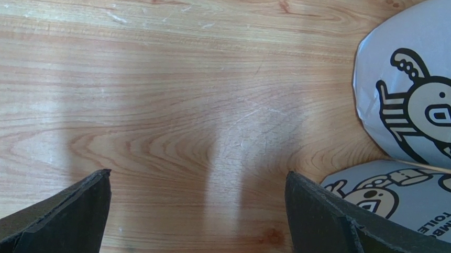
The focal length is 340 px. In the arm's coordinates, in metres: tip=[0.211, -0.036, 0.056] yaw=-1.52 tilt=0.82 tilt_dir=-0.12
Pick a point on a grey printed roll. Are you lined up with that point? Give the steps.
Grey printed roll: at (442, 77)
Where the gripper would land if lowered vertically: (182, 163)
Gap right in the picture ~ 0.108 m
Gap up in the picture ~ 0.047 m
Picture right, in the arm's axes = (cos(yaw), sin(yaw)) = (cos(-1.52), sin(-1.52)) = (0.051, -0.999)
Picture up, in the arm's axes = (-sin(yaw), cos(yaw)) = (0.999, 0.051)
Move = gap right * picture right + gap up * picture up = 0.108 * (0.051, -0.999) + 0.047 * (0.999, 0.051) = (0.052, -0.105) m
Goal = tip + move = (0.211, -0.036) + (0.052, -0.105) = (0.263, -0.141) m
Distance to move = sqrt(0.052**2 + (-0.105)**2) = 0.117 m
Lined up (within 0.02 m)? 0.117 >= 0.02, so no
